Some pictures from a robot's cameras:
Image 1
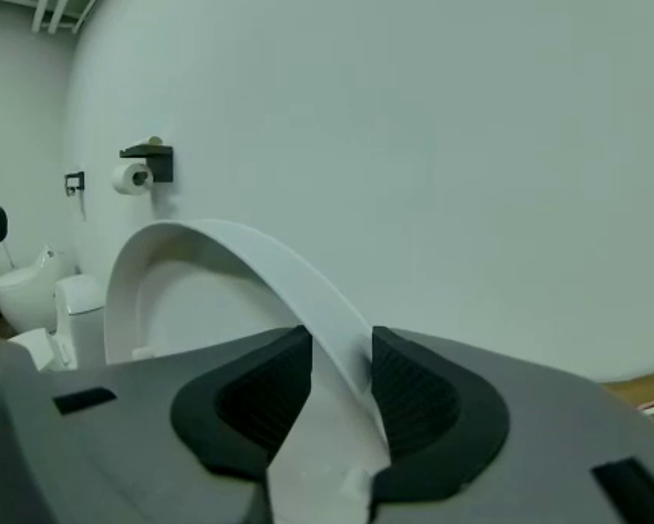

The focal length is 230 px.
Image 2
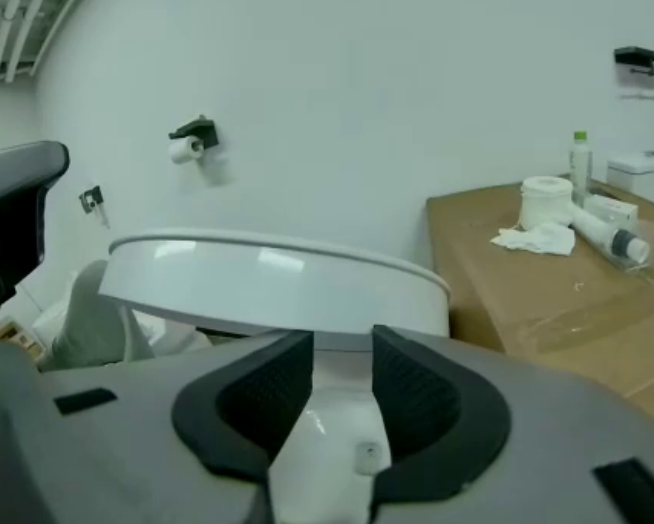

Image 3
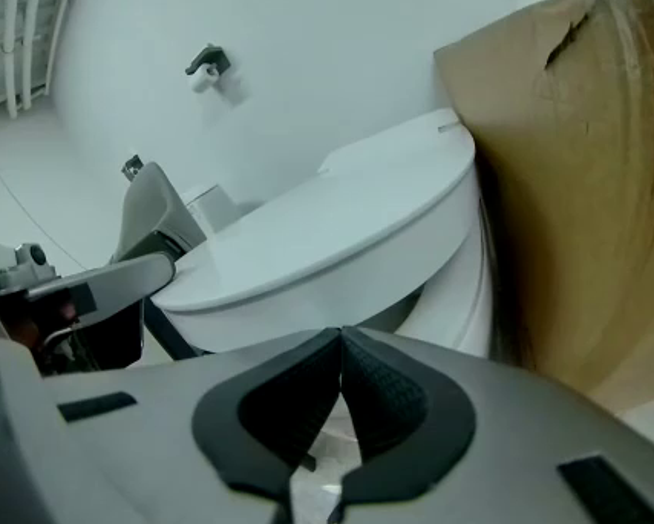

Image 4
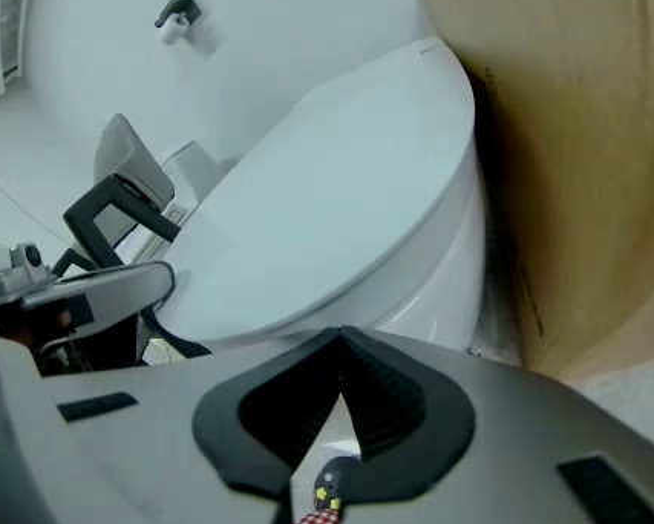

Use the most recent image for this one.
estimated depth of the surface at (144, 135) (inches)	43.7
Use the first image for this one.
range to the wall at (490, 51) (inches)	7.7
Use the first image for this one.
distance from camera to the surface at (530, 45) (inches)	6.5
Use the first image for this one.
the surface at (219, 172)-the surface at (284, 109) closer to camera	surface at (284, 109)
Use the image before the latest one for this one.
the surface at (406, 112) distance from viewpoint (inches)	26.4
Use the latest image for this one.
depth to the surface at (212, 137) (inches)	39.9
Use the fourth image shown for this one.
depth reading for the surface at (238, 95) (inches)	31.3
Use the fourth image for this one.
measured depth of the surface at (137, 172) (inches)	12.9
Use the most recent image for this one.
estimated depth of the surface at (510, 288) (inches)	15.7
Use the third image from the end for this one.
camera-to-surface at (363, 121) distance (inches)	24.3
